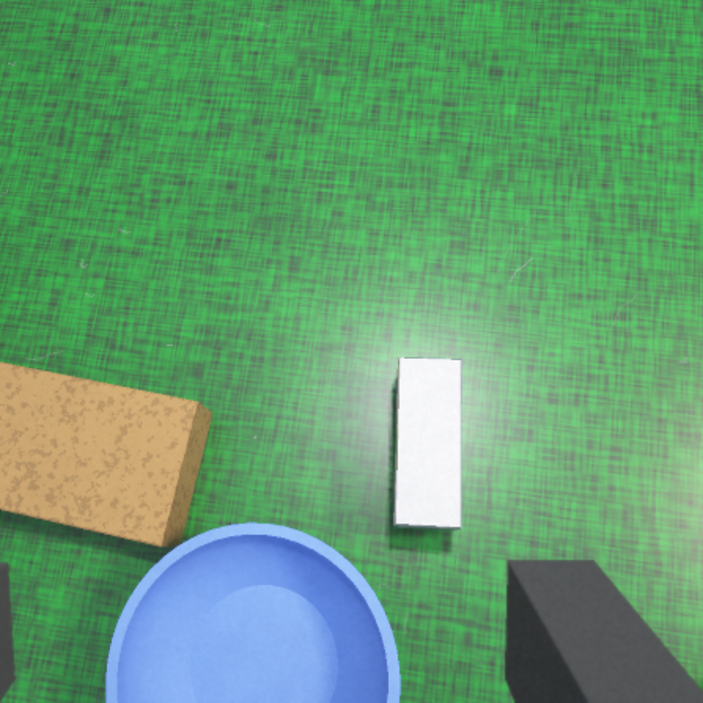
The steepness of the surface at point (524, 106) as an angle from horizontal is 0°.
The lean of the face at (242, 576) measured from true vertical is 49°.
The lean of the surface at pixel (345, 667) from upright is 52°.
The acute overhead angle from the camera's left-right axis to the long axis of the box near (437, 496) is 87°.
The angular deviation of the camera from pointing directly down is 14°.
